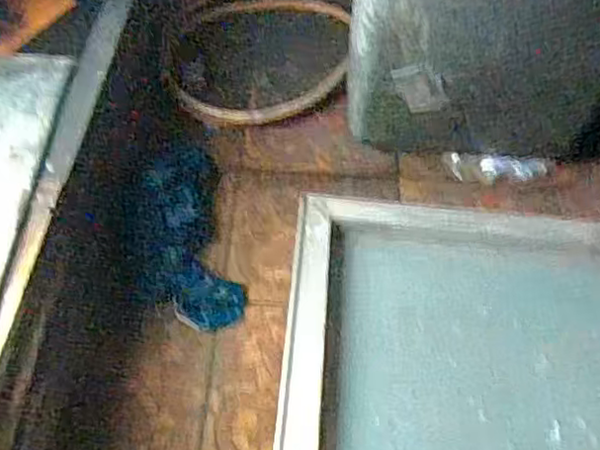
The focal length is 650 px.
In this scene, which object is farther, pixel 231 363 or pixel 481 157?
pixel 481 157

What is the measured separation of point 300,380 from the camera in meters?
0.574

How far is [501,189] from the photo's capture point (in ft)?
2.689

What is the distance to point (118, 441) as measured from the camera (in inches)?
22.26

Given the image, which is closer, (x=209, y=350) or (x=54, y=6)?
(x=209, y=350)

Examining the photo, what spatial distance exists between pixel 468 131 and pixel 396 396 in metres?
0.358

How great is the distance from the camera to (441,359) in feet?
2.062

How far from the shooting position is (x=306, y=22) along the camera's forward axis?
1.036 metres

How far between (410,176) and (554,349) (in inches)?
11.16

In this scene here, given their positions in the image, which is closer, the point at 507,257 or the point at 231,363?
the point at 231,363

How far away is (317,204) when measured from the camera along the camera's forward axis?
2.464ft

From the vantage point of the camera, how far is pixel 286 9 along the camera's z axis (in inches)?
41.63

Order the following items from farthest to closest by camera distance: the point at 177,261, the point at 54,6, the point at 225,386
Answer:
1. the point at 54,6
2. the point at 177,261
3. the point at 225,386

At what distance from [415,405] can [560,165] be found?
41.8 cm

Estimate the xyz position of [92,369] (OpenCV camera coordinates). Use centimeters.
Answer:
(-18.7, 13.0, 59.2)

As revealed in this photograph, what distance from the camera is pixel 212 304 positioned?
0.676m

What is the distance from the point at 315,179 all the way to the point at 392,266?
0.597 ft

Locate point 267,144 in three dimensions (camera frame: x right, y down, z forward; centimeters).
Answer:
(-4.3, -10.6, 86.4)

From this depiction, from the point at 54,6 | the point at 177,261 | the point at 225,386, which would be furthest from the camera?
the point at 54,6

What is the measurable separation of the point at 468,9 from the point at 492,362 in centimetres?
36.5

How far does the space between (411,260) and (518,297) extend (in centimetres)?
12.1

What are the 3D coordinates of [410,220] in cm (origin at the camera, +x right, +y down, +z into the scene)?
(13.0, -0.6, 75.9)

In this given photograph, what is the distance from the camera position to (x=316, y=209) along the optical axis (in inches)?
29.30
